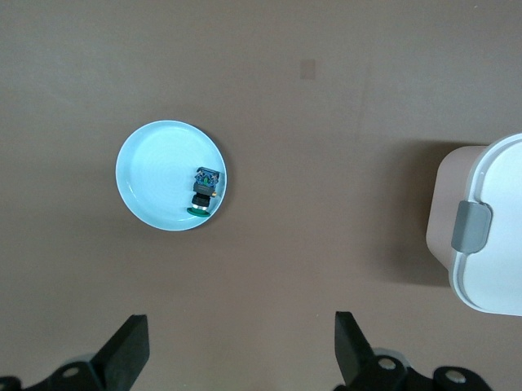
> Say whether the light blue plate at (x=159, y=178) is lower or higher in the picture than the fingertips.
higher
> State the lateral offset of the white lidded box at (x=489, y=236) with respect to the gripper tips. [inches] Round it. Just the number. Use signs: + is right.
11
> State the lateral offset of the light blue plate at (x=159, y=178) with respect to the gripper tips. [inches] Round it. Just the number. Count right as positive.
-7
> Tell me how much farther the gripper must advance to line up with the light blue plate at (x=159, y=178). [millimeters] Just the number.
381
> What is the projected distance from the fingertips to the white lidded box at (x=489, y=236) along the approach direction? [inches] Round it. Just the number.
9
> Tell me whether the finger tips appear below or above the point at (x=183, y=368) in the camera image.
above
